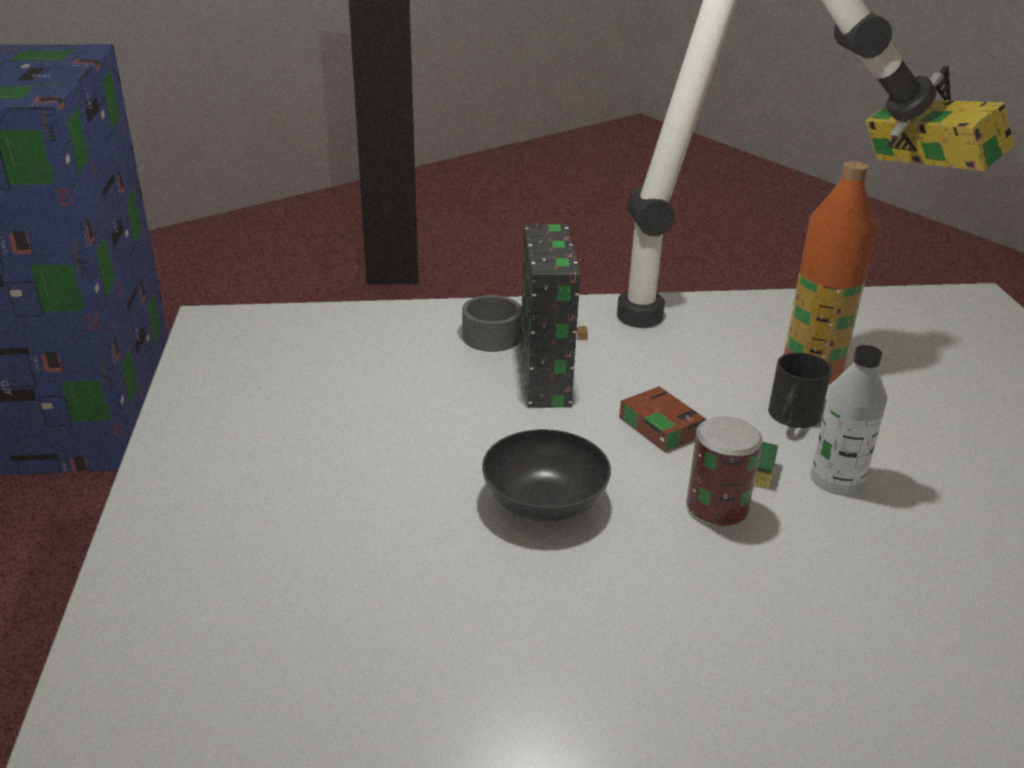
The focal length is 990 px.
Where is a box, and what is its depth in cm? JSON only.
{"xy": [947, 135], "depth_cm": 142.9}
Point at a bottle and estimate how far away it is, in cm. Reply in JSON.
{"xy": [850, 425], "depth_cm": 115.3}
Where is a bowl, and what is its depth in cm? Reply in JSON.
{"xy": [546, 474], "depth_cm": 121.8}
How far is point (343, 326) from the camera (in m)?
1.53
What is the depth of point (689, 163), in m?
4.12
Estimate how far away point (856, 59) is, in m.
3.71
